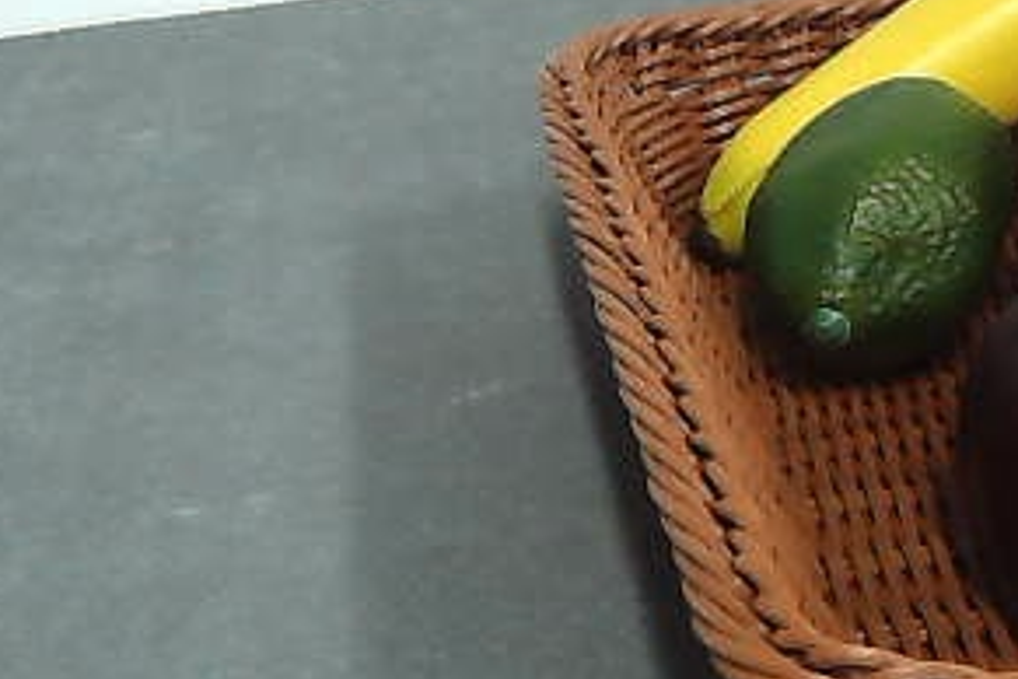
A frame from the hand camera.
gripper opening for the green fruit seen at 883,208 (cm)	5.3
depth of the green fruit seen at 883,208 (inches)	13.4
